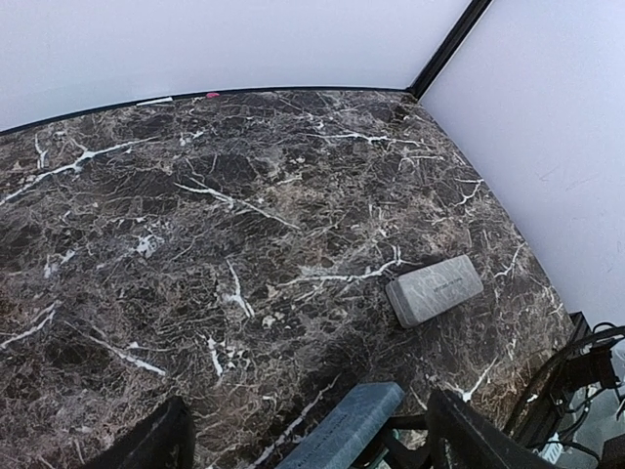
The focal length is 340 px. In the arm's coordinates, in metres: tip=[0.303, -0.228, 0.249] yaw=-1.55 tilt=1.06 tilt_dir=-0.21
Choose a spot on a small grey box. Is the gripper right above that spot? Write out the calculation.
Small grey box: pixel (426, 292)
Spot straight below the gripper: (217, 426)
Error right in the image ≈ 0.240 m
Error up in the image ≈ 0.161 m
Image right, in the arm's axes = (cos(yaw), sin(yaw)) = (cos(-1.55), sin(-1.55)) = (0.021, -1.000)
Image up, in the arm's axes = (-sin(yaw), cos(yaw)) = (1.000, 0.021)
Move = error right · image right + error up · image up = 0.240 · (0.021, -1.000) + 0.161 · (1.000, 0.021) = (0.166, -0.237) m
Goal = tip + move = (0.303, -0.228) + (0.166, -0.237) = (0.469, -0.465) m
Length of the move = √(0.166² + (-0.237)²) = 0.289 m
Lined up (within 0.02 m)? 0.289 ≥ 0.02, so no
